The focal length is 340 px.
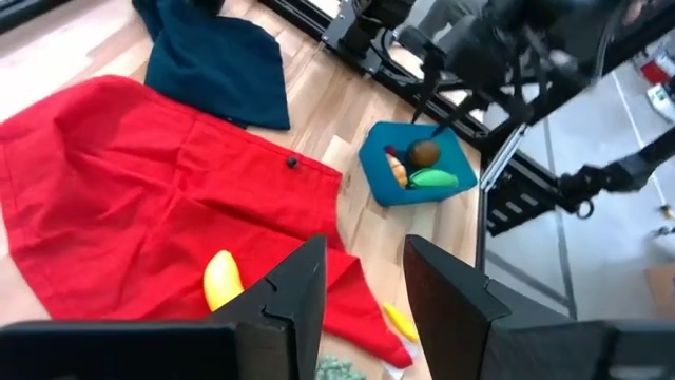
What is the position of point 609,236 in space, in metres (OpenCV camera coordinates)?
(2.236, 0.365, 2.805)

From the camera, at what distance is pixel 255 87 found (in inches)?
21.19

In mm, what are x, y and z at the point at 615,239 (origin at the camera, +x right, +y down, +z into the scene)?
(2320, 388, 2843)

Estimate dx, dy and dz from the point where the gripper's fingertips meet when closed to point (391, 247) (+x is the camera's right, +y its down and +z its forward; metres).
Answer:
(0.069, 0.064, 0.411)

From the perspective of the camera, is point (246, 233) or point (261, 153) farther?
point (261, 153)

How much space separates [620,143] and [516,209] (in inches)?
160.68

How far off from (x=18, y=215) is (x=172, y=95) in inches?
8.69

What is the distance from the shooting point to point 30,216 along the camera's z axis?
321 millimetres

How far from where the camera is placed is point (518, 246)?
2.16 m

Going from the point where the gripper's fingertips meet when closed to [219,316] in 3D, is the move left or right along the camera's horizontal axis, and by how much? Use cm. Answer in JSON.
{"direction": "left", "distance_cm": 3.1}

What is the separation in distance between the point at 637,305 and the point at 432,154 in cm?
291.3

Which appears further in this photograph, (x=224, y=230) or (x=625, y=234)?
(x=625, y=234)

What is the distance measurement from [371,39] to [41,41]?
0.51 meters

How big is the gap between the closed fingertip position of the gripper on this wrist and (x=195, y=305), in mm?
311

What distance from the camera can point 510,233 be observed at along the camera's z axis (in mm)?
2187

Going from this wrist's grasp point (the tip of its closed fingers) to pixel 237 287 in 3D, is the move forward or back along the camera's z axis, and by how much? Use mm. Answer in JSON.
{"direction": "forward", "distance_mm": 252}

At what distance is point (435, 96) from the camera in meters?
0.75

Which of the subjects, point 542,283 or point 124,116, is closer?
point 124,116

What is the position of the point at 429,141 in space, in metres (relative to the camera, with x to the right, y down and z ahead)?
(0.160, -0.091, 0.607)

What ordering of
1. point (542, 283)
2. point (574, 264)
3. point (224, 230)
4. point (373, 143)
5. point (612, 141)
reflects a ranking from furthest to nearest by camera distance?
point (612, 141)
point (574, 264)
point (542, 283)
point (373, 143)
point (224, 230)

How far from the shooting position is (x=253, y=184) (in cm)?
45.6

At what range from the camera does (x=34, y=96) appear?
384 mm

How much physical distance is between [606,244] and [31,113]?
3.47 m

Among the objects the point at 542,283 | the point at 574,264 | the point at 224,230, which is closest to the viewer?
the point at 224,230

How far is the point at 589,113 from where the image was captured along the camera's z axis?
3.82 meters

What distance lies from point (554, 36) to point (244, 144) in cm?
39.4

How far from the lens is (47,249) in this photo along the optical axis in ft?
1.05
